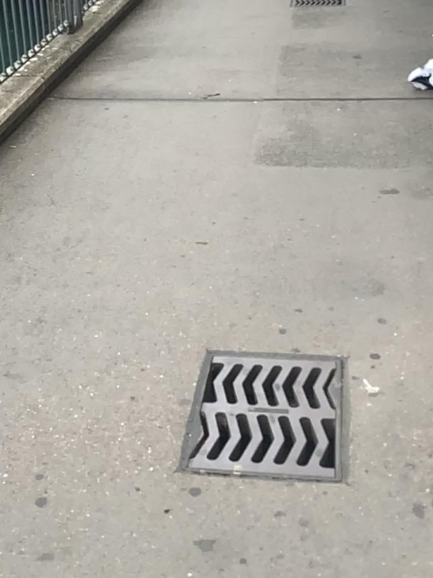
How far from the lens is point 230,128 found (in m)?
4.61

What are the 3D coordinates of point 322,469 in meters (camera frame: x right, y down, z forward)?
(0.25, 0.43, 2.43)

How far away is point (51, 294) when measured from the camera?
3212 millimetres

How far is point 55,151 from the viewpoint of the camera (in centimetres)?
442

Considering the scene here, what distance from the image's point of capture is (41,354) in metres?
2.89

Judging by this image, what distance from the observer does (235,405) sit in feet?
8.78

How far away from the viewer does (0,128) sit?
4713mm

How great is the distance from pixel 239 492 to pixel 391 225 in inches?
61.3

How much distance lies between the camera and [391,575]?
6.92 ft

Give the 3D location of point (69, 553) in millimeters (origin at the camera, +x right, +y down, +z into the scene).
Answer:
(-320, 566, 2187)

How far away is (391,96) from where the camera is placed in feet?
16.2

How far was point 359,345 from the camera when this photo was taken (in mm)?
2918

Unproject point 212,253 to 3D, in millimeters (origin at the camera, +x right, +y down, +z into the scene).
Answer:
(-15, -127, 3463)
